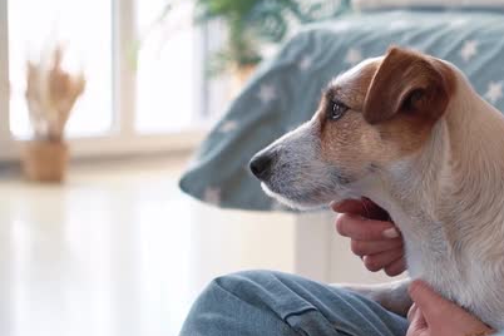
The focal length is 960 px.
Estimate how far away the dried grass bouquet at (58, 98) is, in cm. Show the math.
Opposite edges: (57, 44), (53, 140)
Real size ≈ 36.8 cm
Size in pixels = sqrt((57 - 53)^2 + (140 - 44)^2) = 96 px
Depth = focal length * real size / size in pixels = 960 * 36.8 / 96 = 368.0 cm
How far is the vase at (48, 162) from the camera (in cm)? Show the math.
Opposite edges: (22, 162), (67, 161)
Real size ≈ 17.0 cm
Size in pixels = sqrt((67 - 22)^2 + (162 - 161)^2) = 45 px
Depth = focal length * real size / size in pixels = 960 * 17.0 / 45 = 362.7 cm
